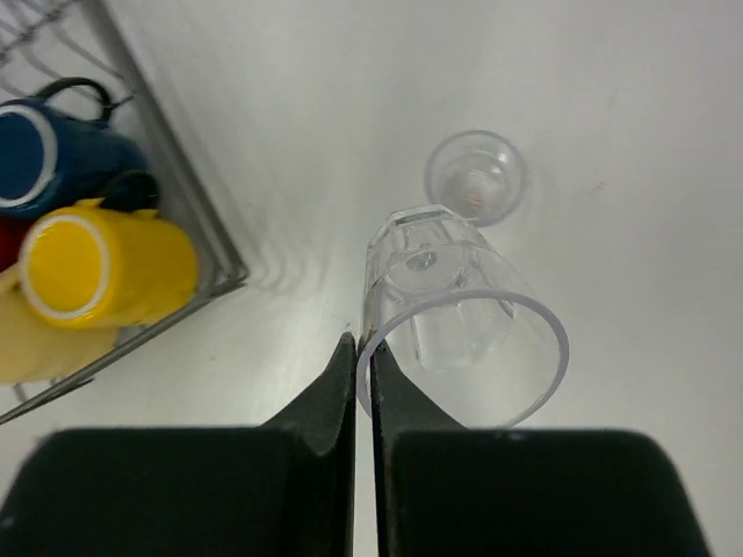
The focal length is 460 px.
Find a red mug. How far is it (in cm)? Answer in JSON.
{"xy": [16, 231], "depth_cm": 33.5}
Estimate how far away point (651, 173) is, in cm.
33.6
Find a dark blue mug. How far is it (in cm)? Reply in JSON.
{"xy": [58, 157], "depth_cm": 30.1}
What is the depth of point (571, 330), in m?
0.344
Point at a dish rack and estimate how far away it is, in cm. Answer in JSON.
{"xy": [52, 40], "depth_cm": 41.3}
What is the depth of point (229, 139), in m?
0.394
